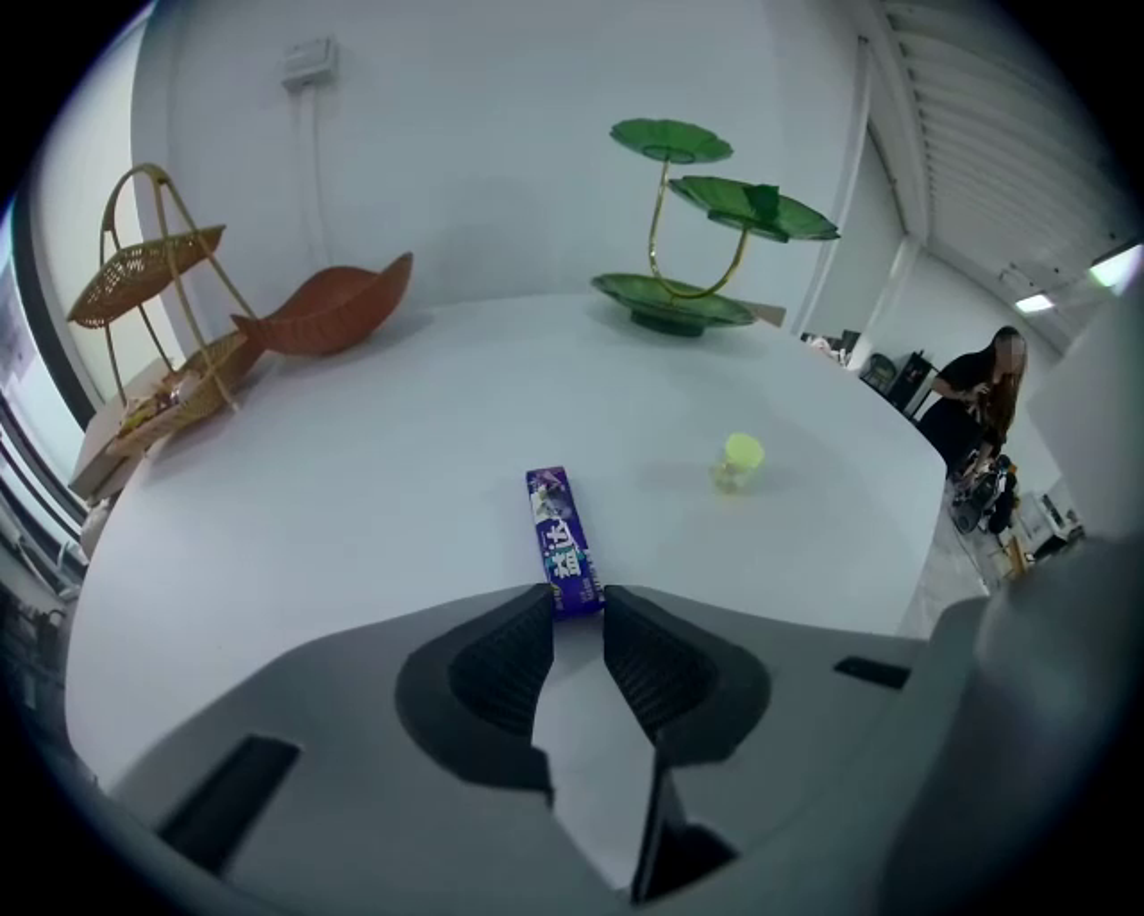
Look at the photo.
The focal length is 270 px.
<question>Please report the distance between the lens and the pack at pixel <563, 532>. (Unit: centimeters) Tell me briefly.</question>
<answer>The distance from the camera to the pack at pixel <563, 532> is 11.7 cm.</answer>
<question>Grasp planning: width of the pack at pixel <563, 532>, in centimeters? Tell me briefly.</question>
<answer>The physical width of the pack at pixel <563, 532> comes out to 1.9 cm.</answer>
